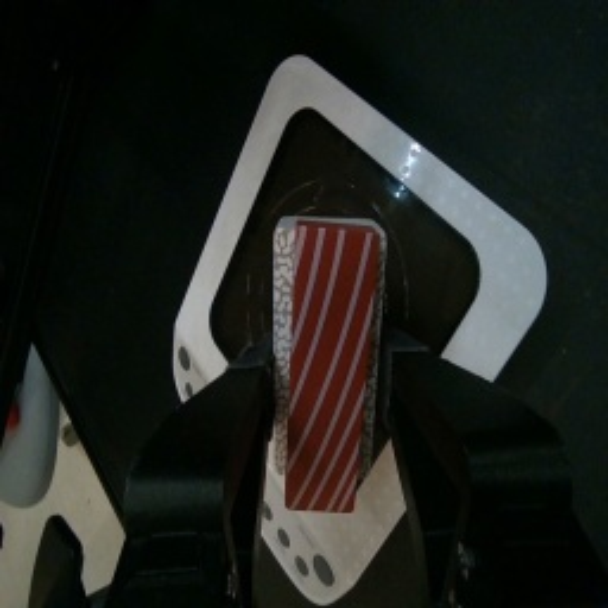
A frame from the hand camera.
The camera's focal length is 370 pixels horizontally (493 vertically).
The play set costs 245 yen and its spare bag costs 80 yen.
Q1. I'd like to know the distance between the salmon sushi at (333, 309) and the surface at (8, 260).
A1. about 0.413 meters

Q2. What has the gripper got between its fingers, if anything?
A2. A red-and-white striped toy sushi piece

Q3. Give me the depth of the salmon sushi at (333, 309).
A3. about 0.116 meters

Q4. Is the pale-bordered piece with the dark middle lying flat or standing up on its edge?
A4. It is lying flat on the dark surface.

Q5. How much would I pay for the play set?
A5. 245 yen

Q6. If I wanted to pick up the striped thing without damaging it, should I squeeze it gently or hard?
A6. Gently

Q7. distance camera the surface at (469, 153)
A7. about 0.180 meters

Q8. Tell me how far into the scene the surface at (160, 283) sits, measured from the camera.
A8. about 0.299 meters

